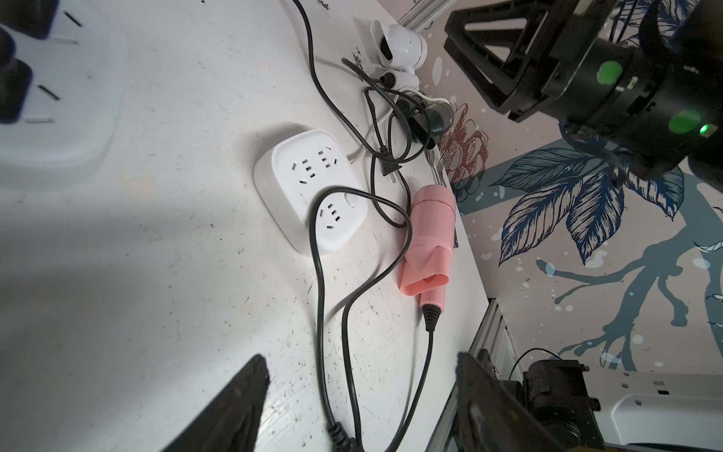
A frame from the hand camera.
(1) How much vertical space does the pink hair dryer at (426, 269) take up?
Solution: ~6.5 cm
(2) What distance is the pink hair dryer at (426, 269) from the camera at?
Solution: ~30.3 cm
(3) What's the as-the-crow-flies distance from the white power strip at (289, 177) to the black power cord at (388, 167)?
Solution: ~20.4 cm
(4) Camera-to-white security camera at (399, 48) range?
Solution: ~44.5 cm
